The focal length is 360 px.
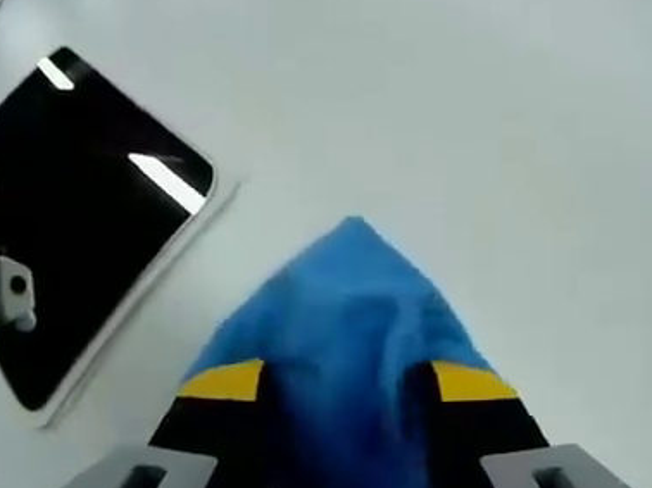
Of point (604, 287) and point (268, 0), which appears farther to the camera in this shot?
point (268, 0)

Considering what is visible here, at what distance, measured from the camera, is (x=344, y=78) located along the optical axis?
7.30 inches

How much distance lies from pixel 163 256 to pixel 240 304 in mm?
40

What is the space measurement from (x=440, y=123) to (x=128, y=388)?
19.5 cm

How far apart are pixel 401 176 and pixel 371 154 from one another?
0.018 metres

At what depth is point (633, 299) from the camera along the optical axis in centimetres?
13.6

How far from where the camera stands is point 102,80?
0.189 meters

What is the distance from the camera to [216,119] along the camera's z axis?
177 mm

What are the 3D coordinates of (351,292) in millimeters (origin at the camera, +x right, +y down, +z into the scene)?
(8, 16, 123)

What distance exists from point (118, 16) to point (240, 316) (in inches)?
10.86

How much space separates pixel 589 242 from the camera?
148 millimetres

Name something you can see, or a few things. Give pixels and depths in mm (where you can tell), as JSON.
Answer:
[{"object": "cleaning cloth", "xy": [344, 350], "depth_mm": 112}, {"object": "mirror", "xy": [68, 219]}]

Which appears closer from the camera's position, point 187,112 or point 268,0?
point 187,112

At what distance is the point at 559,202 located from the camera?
0.513ft

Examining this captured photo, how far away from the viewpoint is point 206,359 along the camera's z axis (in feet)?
0.417

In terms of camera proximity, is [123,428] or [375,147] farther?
[375,147]

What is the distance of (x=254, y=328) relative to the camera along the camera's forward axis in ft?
0.409

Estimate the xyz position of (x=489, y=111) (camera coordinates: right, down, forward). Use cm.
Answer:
(9.0, -7.1, 17.6)
